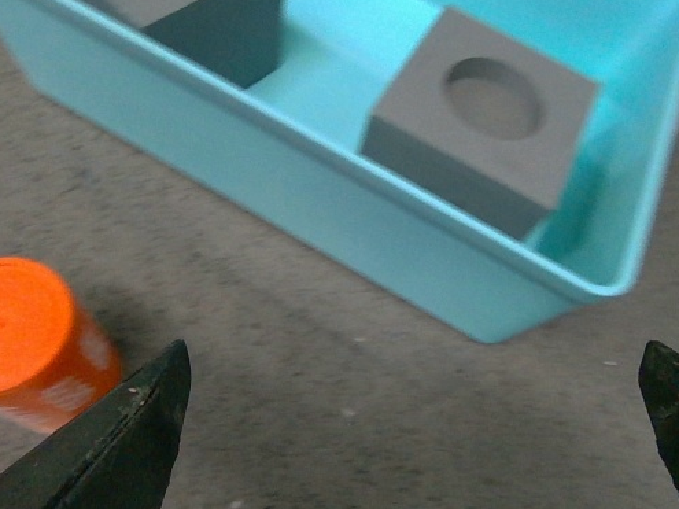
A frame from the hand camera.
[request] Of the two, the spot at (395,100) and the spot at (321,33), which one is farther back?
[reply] The spot at (321,33).
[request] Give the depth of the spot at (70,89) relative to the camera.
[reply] Approx. 277 millimeters.
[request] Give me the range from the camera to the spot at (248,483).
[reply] Approx. 236 millimeters.
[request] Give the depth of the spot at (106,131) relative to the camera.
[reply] Approx. 301 millimeters.
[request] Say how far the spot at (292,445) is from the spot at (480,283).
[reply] Approx. 109 millimeters.
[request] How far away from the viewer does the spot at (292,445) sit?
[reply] Approx. 245 millimeters.
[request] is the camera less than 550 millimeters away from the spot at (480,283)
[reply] Yes.
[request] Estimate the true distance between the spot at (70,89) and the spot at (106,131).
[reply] Approx. 30 millimeters.
